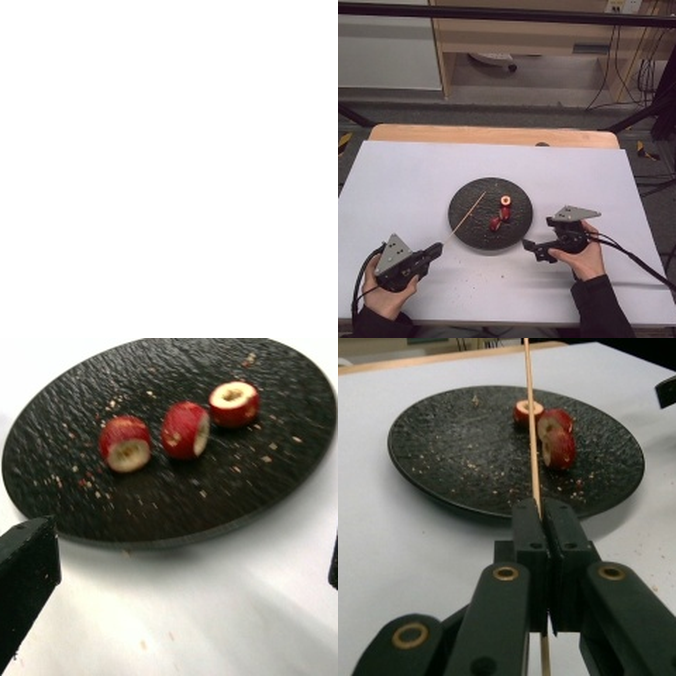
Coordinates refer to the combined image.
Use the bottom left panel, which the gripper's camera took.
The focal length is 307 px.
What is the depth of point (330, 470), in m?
0.17
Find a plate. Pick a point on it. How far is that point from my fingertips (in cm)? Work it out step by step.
Where the fingertips would meet: at (189, 530), depth ≈ 11.2 cm
Plate: at (79, 513), depth ≈ 16.1 cm
Forward = object depth - fingertip depth = 16.1 - 11.2 = 4.9 cm
Right of the fingertips ≈ -5.4 cm
Down from the fingertips ≈ -0.5 cm
Straight-line distance = √(forward² + right² + down²) = √(4.9² + (-5.4)² + (-0.5)²) = 7.3 cm
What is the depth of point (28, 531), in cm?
7.9
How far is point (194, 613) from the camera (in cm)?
13.5
